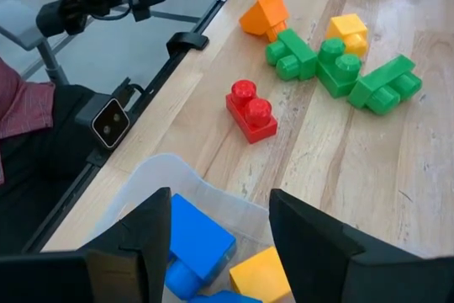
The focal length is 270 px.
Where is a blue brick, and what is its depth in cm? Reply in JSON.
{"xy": [202, 242], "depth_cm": 20.4}
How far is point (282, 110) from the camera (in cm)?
30.9
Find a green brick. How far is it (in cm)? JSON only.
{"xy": [290, 54], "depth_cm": 32.2}
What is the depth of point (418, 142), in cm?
26.2
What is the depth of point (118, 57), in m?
1.789
